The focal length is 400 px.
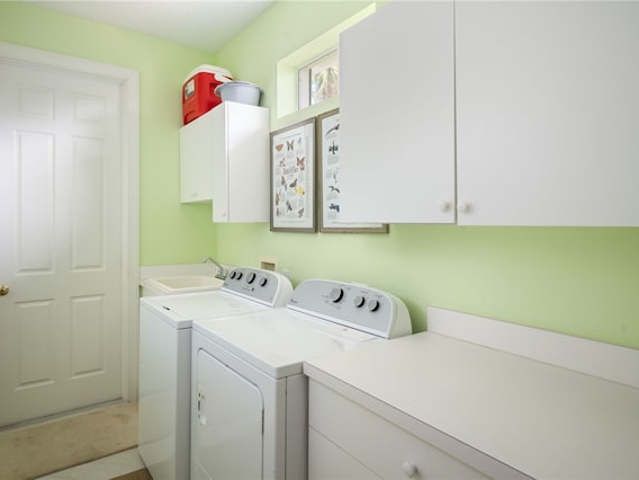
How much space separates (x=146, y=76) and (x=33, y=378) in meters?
2.21

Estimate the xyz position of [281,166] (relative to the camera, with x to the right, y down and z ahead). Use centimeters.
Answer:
(-22, -43, 230)

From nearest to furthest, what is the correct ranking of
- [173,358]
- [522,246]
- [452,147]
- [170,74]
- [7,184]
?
[452,147] < [522,246] < [173,358] < [7,184] < [170,74]

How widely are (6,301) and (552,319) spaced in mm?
2964

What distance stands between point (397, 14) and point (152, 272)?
96.4 inches

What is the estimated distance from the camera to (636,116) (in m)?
0.76

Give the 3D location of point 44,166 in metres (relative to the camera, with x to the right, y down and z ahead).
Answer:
(-1.80, -0.48, 2.56)

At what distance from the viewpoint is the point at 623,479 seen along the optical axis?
0.67 m

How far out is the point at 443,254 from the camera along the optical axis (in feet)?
4.95

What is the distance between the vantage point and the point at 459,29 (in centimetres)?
106

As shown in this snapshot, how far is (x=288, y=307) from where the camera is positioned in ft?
6.28

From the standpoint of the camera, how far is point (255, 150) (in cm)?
242

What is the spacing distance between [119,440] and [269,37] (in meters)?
2.64

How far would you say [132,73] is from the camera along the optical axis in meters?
2.81

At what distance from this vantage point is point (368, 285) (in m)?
1.79

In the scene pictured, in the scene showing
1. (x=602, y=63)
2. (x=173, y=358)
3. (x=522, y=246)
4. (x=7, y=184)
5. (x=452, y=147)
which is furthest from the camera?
(x=7, y=184)

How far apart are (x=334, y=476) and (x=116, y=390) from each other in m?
2.38

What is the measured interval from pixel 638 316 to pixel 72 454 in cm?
273

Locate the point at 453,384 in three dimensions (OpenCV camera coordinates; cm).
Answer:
(35, 38, 104)

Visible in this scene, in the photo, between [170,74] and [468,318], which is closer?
[468,318]

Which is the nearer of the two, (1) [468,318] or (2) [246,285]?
(1) [468,318]

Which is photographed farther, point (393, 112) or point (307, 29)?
point (307, 29)

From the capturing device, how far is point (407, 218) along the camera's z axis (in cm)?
121
